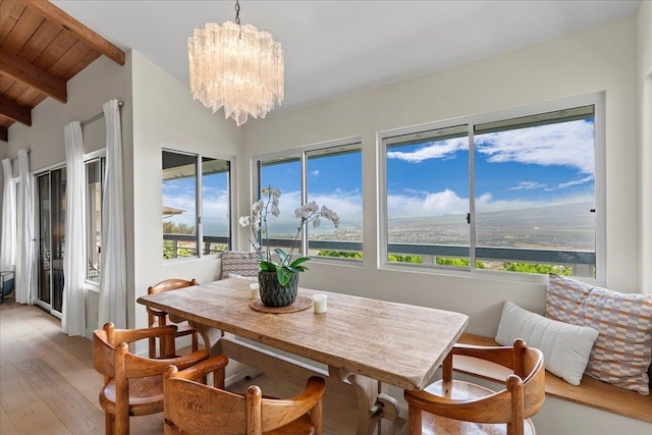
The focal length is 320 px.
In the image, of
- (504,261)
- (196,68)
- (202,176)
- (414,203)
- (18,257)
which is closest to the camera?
(196,68)

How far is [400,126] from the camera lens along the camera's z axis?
290 centimetres

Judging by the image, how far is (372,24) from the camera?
2.35 metres

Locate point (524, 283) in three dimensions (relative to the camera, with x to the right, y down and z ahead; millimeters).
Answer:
(1451, 485, 2334)

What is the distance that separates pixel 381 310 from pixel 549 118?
1.89m

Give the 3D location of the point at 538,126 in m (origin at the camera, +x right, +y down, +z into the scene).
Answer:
(1.58, -0.67, 2.37)

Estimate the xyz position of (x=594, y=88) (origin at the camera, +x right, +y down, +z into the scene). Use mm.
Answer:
(1765, -850, 2096)

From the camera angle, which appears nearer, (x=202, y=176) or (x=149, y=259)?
(x=149, y=259)

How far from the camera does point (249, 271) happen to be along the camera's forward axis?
3.81 m

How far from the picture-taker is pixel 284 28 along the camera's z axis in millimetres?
2539

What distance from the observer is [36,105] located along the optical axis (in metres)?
4.88

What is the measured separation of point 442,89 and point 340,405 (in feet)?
8.14

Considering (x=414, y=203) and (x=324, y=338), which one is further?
(x=414, y=203)

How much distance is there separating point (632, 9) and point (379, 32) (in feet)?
5.02

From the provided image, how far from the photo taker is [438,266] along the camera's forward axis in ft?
9.24

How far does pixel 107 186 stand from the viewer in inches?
125

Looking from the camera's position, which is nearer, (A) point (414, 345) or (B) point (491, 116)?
(A) point (414, 345)

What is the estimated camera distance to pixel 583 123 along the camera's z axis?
222 cm

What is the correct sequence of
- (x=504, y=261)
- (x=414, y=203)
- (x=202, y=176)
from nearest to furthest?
(x=504, y=261) → (x=414, y=203) → (x=202, y=176)

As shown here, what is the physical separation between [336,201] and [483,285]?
1669mm

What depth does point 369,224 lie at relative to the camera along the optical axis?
3.12 meters

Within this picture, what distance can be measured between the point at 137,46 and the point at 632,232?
419 centimetres

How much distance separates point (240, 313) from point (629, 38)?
288 centimetres
